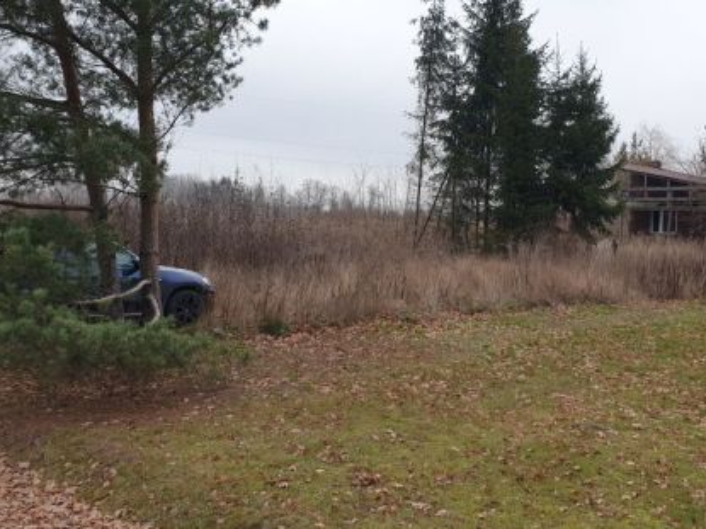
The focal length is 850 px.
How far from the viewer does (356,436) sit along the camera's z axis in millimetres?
7178

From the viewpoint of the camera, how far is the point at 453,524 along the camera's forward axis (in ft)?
17.3

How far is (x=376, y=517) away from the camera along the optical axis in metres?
5.42

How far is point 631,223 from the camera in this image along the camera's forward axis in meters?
34.6

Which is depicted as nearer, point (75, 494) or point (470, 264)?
point (75, 494)

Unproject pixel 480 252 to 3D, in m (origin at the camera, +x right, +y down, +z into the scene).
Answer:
(3.50, -0.33, 23.34)

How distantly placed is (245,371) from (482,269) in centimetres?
938

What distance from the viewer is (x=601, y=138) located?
984 inches

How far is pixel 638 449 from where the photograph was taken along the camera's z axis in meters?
6.84

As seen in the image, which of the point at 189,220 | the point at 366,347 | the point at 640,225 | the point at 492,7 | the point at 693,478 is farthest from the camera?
the point at 640,225

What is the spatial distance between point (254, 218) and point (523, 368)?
28.9ft

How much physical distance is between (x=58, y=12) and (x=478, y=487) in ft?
21.0

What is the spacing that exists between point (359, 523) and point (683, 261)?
17.7 meters

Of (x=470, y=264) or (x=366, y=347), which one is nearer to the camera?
(x=366, y=347)

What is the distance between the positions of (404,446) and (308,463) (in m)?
0.87

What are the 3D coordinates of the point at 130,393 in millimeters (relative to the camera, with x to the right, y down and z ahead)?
(-2257, 1311, 8738)

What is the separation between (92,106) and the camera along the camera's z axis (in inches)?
382

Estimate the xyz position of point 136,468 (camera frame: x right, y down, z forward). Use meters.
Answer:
(-1.62, 1.54, 6.48)

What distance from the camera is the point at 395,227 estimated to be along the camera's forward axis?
24927 millimetres

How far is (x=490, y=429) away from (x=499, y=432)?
0.13 m

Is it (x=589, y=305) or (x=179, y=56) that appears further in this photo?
(x=589, y=305)

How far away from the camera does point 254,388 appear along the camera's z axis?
29.5 feet

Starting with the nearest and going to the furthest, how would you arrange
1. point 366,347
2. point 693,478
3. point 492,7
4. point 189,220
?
point 693,478 < point 366,347 < point 189,220 < point 492,7
